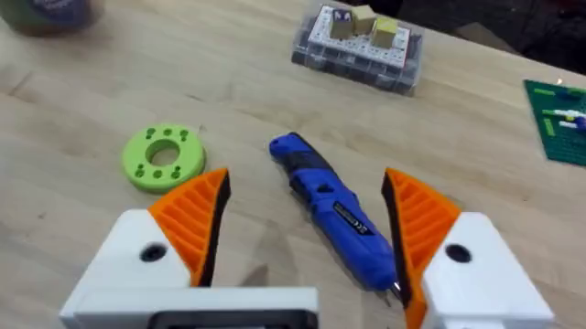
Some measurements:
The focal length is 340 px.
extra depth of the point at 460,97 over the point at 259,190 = 6.7 cm
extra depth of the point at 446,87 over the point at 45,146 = 7.7 cm
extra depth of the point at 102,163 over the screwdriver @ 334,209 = 7.2 cm
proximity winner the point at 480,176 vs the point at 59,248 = The point at 59,248
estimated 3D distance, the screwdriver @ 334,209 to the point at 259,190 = 11.9 cm
